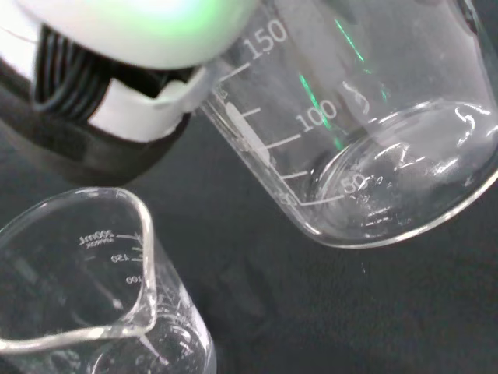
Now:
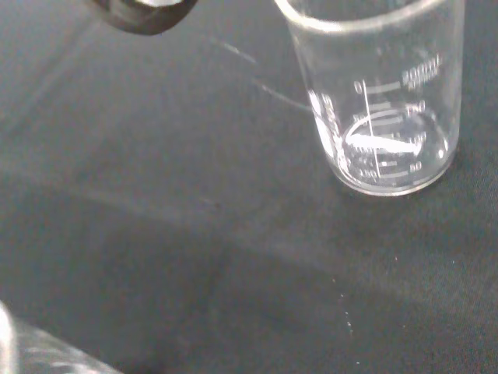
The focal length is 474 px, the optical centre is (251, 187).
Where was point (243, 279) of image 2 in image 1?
[276, 244]
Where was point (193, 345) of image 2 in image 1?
[235, 292]
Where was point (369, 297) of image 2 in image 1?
[382, 254]
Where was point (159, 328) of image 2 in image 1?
[204, 281]
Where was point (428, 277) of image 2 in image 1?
[427, 240]
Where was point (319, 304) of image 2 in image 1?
[341, 260]
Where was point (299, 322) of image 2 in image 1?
[325, 273]
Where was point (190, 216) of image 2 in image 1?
[226, 200]
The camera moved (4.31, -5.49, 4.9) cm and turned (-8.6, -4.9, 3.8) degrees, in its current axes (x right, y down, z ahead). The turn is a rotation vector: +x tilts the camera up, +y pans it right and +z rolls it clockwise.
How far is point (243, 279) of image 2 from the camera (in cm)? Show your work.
Same point in image 1: (276, 244)
Lens distortion: small
Corrected for the turn = (276, 244) rotated by (8.6, 4.9, -3.8) degrees = (318, 170)
Disparity in y = 170 − 279 = -109 px
Pixels from centre = 170 − 187 = -17 px
Depth = (focal length × move down − pixels from centre × move ahead) / disparity = (474 × (-5.49) − (-17) × 4.9) / (-109) = (-2602.26 − (-83.3)) / (-109) = -2518.96 / (-109) = 23.1 cm
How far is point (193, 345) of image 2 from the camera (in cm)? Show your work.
Same point in image 1: (235, 292)
Lens distortion: small
Corrected for the turn = (235, 292) rotated by (8.6, 4.9, -3.8) degrees = (280, 219)
Disparity in y = 219 − 345 = -126 px
Pixels from centre = 219 − 187 = 32 px
Depth = (focal length × move down − pixels from centre × move ahead) / disparity = (474 × (-5.49) − 32 × 4.9) / (-126) = (-2602.26 − 156.8) / (-126) = -2759.06 / (-126) = 21.9 cm
